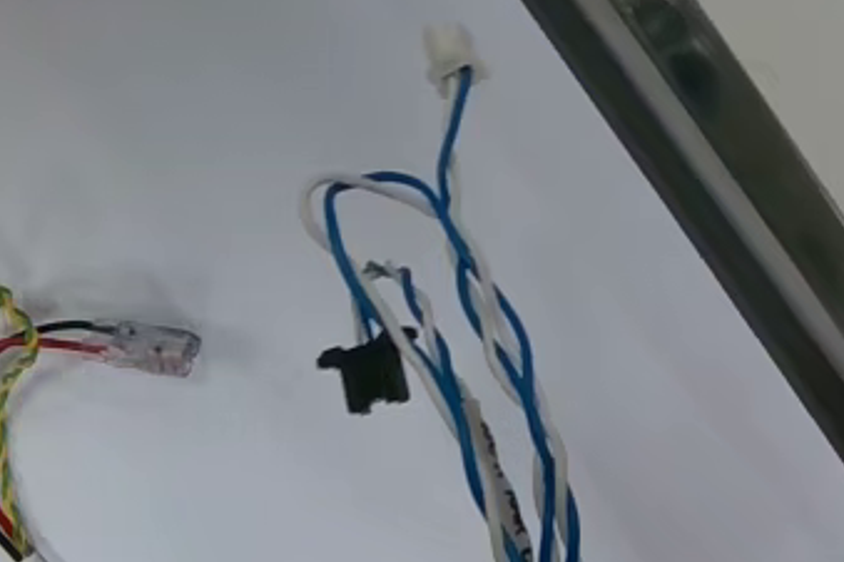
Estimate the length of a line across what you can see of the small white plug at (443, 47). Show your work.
Actual size ≈ 1.1 cm
Endpoints: (433, 25), (457, 74)
Size in the image = √((457 - 433)² + (74 - 25)²) = 55 px
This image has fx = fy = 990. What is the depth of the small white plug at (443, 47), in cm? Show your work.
Depth = focal length × actual size / size in the image = 990 × 1.1 / 55 = 19.8 cm
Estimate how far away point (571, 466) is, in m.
0.216
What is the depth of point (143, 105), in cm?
20.4
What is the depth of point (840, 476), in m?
0.210
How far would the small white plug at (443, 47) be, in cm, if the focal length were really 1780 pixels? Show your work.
Depth = focal length × actual size / size in the image = 1780 × 1.1 / 55 = 35.6 cm
